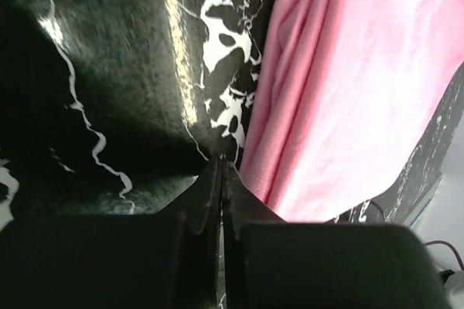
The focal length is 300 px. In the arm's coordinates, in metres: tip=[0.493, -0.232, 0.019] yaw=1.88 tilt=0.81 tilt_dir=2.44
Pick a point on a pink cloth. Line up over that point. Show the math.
Pink cloth: at (369, 34)
Going straight down, the gripper lands at: (214, 162)
Offset right in the picture ≈ 0.080 m
Offset up in the picture ≈ 0.060 m
Picture right, in the arm's axes = (cos(yaw), sin(yaw)) = (cos(1.88), sin(1.88)) = (-0.304, 0.953)
Picture up, in the arm's axes = (-sin(yaw), cos(yaw)) = (-0.953, -0.304)
Move = offset right * picture right + offset up * picture up = 0.080 * (-0.304, 0.953) + 0.060 * (-0.953, -0.304) = (-0.081, 0.058) m
Target = tip + move = (0.493, -0.232) + (-0.081, 0.058) = (0.412, -0.174) m
Length of the move = sqrt((-0.081)^2 + 0.058^2) = 0.100 m
Lined up before the move (within 0.02 m)? 0.100 >= 0.02, so no
